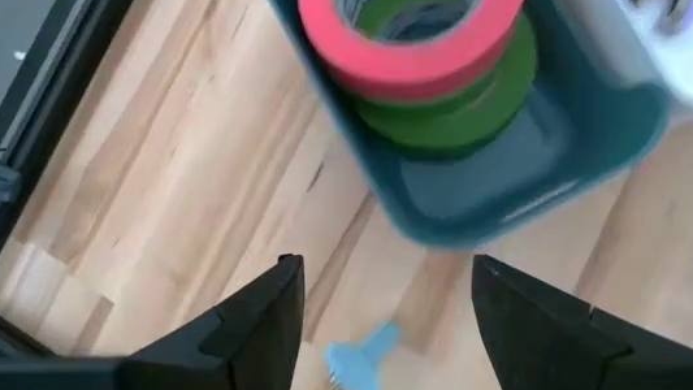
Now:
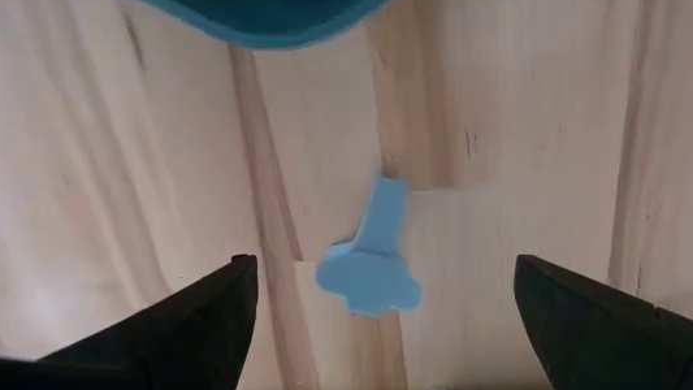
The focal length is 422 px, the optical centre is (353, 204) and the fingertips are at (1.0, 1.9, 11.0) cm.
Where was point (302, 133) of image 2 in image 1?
[363, 272]
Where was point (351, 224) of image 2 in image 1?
[351, 339]
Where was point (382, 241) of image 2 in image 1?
[373, 354]
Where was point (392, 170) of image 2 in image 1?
[398, 320]
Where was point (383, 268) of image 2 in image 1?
[366, 369]
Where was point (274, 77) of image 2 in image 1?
[370, 237]
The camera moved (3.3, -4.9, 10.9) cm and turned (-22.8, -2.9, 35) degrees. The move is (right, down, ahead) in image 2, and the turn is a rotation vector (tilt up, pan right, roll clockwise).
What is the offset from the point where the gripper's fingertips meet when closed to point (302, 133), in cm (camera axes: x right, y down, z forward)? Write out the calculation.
Same point in image 1: (363, 272)
Lens distortion: small
Corrected for the turn = (363, 272) rotated by (22.8, 2.9, -35) degrees = (371, 87)
Parallax in x = 371 - 302 = 69 px
Pixels from centre = 371 - 353 = 18 px
Depth = (focal length * move right - pixels from centre * move ahead) / parallax = (422 * 3.3 - 18 * 10.9) / 69 = (1392.6 - 196.2) / 69 = 1196.4 / 69 = 17.3 cm
Right of the camera = (x - centre x) * depth / focal length = (302 - 353) * 17.3 / 422 = -2.1 cm
Down from the camera = (y - centre y) * depth / focal length = (133 - 204) * 17.3 / 422 = -2.9 cm
Offset = (right, down, depth) - fingertips = (-2.1, -2.9, 17.3) - (1.0, 1.9, 11.0) = (-3.1, -4.8, 6.3) cm
Is that point where the fingertips would close? no
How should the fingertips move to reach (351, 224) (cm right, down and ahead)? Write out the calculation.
Same point in image 1: (351, 339)
Lens distortion: small
Corrected for the turn = (351, 339) rotated by (22.8, 2.9, -35) degrees = (397, 148)
Parallax in y = 148 - 224 = -76 px
Pixels from centre = 148 - 204 = -56 px
Depth = (focal length * move down - pixels from centre * move ahead) / parallax = (422 * (-4.9) - (-56) * 10.9) / (-76) = (-2067.8 - (-610.4)) / (-76) = -1457.4 / (-76) = 19.2 cm
Right of the camera = (x - centre x) * depth / focal length = (351 - 353) * 19.2 / 422 = -0.1 cm
Down from the camera = (y - centre y) * depth / focal length = (224 - 204) * 19.2 / 422 = 0.9 cm
Offset = (right, down, depth) - fingertips = (-0.1, 0.9, 19.2) - (1.0, 1.9, 11.0) = (-1.1, -1.0, 8.2) cm
Is that point where the fingertips would close? no
